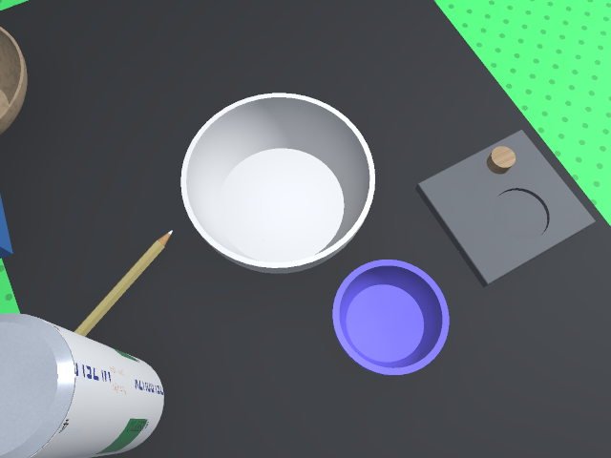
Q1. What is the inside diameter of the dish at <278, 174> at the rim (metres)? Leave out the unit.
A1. 0.107

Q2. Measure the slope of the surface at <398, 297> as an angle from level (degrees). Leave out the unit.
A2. 0

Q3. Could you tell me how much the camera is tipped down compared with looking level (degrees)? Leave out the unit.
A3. 69

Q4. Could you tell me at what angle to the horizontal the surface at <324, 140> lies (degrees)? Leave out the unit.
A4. 70

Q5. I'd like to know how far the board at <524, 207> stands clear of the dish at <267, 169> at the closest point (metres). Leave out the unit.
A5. 0.041

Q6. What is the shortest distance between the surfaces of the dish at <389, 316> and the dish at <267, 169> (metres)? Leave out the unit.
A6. 0.014

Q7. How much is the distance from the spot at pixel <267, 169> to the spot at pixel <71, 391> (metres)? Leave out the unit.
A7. 0.205

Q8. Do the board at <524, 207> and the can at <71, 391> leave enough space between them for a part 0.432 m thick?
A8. No.

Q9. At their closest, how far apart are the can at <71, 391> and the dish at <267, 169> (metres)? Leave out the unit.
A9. 0.072

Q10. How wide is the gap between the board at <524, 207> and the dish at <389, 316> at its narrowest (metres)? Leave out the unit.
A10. 0.037

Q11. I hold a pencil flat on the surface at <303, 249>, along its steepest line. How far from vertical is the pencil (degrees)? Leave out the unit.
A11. 90

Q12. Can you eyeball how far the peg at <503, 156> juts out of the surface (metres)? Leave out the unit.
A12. 0.009

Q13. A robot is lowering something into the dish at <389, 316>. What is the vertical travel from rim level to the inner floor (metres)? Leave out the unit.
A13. 0.022

